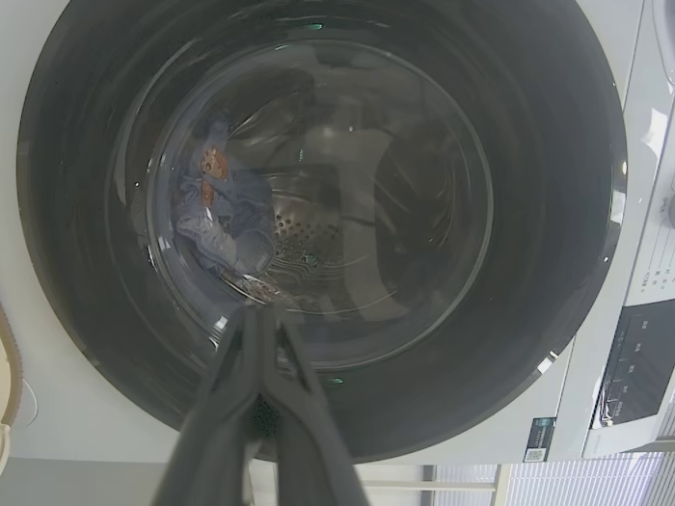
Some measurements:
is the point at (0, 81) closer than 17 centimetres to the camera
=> No
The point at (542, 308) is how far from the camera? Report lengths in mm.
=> 414 millimetres
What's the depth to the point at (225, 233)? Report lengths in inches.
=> 20.5 inches
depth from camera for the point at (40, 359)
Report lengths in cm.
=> 47.0 centimetres
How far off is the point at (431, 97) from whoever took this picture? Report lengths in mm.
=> 398 millimetres
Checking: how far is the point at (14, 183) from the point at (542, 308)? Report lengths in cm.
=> 47.2 centimetres
